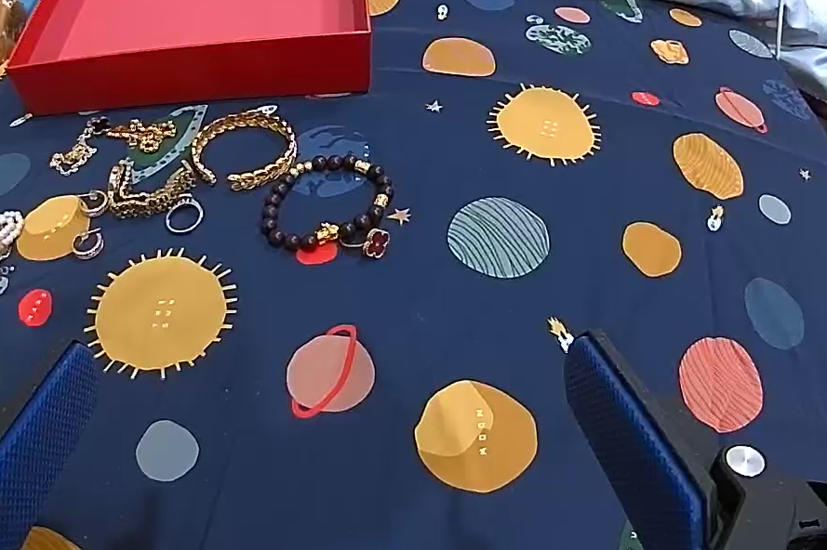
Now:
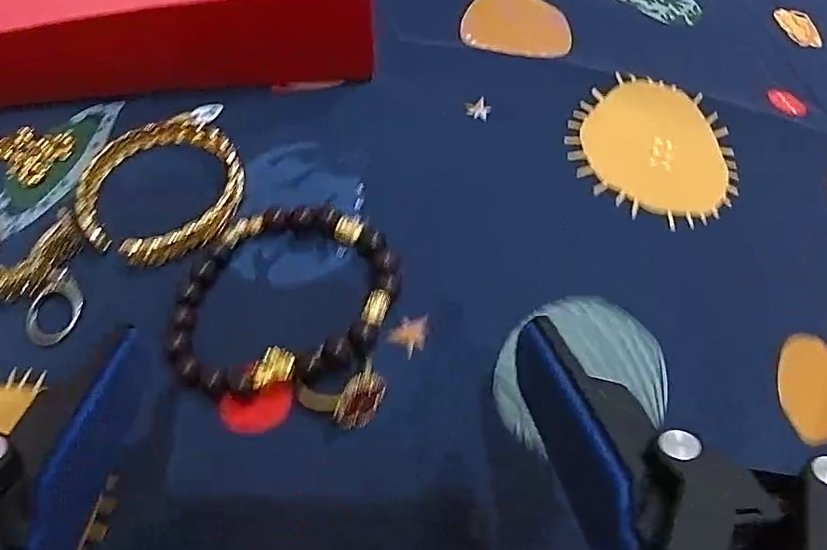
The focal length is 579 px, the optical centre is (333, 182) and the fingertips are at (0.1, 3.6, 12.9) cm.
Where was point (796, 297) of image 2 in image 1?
[639, 202]
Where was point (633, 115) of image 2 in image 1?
[531, 107]
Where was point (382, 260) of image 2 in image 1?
[382, 180]
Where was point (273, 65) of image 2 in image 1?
[303, 82]
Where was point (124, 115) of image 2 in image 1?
[210, 111]
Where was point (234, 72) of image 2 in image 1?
[276, 86]
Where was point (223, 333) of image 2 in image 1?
[294, 219]
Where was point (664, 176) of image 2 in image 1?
[549, 139]
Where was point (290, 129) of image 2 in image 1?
[321, 118]
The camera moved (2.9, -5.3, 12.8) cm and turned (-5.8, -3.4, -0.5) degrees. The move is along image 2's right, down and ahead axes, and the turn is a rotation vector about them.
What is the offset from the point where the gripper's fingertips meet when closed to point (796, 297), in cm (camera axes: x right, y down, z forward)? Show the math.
Match in image 1: (639, 202)
Lens distortion: too large to triangulate
Estimated depth ~ 14.0 cm
Right of the camera ~ 15.1 cm
Down from the camera ~ 3.7 cm
Offset = (right, down, depth) - fingertips = (15.1, 3.7, 14.0) - (0.1, 3.6, 12.9) = (15.0, 0.1, 1.1) cm
Would the fingertips close on that exact spot? no
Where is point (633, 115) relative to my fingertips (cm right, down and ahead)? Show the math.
Match in image 1: (531, 107)
Lens distortion: large, but it has little effect on this depth
Corrected for the turn = (531, 107) rotated by (5.8, 3.4, 0.5) degrees = (575, 46)
Shift in y = 46 - 115 = -69 px
Pixels from centre = 46 - 182 = -136 px
Depth = (focal length * move down - pixels from centre * move ahead) / shift = (579 * (-5.3) - (-136) * 12.8) / (-69) = (-3068.7 - (-1740.8)) / (-69) = -1327.9 / (-69) = 19.2 cm
Right of the camera ~ 11.0 cm
Down from the camera ~ -2.5 cm
Offset = (right, down, depth) - fingertips = (11.0, -2.5, 19.2) - (0.1, 3.6, 12.9) = (10.9, -6.1, 6.3) cm
Would the fingertips close on that exact spot? no
